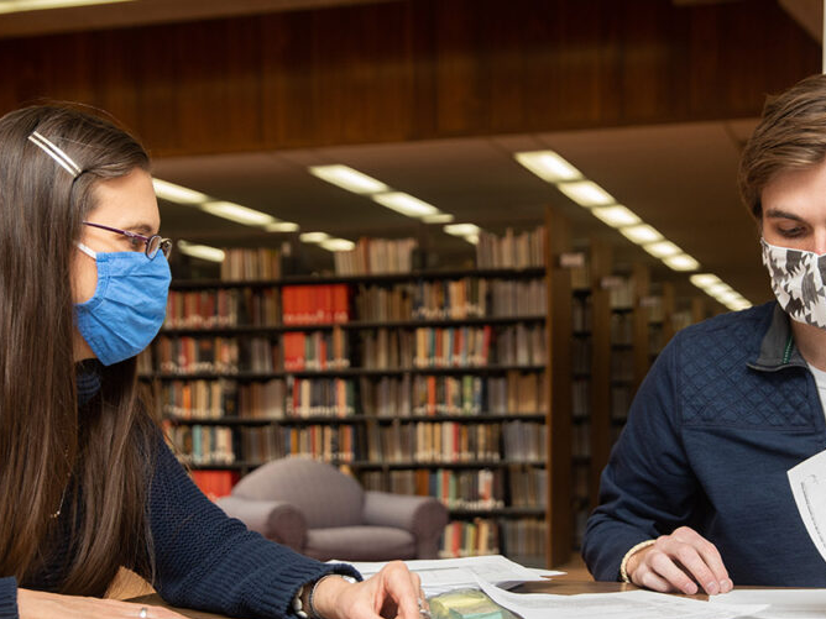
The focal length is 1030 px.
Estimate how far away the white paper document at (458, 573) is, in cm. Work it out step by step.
Endpoints: (331, 562), (558, 574)
Physical size ≈ 30.1 cm
Size in pixels = √((558 − 331)² + (574 − 562)²) = 227 px
Depth = focal length × physical size ÷ size in pixels = 1030 × 30.1 ÷ 227 = 136.6 cm
